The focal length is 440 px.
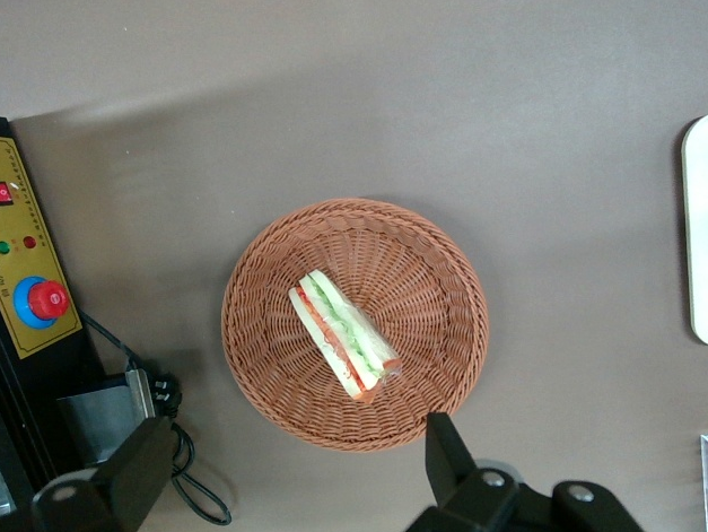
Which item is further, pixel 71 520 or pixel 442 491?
pixel 442 491

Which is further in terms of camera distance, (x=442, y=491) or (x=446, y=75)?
(x=446, y=75)

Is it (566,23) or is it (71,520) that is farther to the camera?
(566,23)

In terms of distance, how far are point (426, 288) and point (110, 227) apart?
386 millimetres

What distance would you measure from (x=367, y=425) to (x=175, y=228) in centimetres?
32.8

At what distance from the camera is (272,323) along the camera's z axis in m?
0.530

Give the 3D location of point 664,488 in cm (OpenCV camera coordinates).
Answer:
(39.6, 28.4, 54.7)

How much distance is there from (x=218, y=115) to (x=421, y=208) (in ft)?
0.828

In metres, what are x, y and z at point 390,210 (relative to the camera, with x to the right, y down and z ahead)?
(0.037, -0.057, 0.455)

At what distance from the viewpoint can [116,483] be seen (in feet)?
0.343

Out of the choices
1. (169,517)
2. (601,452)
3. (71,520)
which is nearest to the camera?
(71,520)

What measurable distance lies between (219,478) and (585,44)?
0.684 meters

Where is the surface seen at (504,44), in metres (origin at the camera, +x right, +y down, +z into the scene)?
(0.159, -0.234, 0.463)

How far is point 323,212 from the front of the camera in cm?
46.5

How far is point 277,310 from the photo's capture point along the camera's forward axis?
526 millimetres

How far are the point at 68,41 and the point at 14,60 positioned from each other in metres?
0.068

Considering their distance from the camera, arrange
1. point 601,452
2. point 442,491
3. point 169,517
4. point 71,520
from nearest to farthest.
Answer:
point 71,520 → point 442,491 → point 601,452 → point 169,517

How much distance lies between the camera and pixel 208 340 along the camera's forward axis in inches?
21.64

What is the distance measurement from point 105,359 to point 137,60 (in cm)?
36.6

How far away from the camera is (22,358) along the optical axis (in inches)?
17.80

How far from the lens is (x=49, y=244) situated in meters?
0.519

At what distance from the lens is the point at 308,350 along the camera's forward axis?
53.1 centimetres

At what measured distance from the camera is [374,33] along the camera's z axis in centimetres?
46.9
